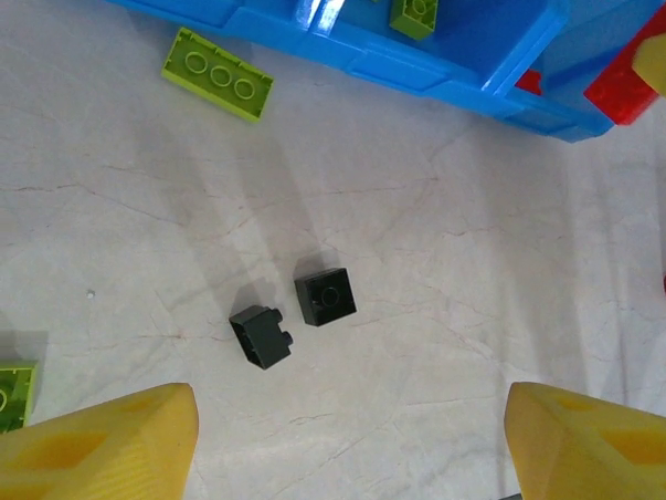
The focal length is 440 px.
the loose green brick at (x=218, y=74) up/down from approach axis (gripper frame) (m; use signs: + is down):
-0.048
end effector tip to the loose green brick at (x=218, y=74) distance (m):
0.242
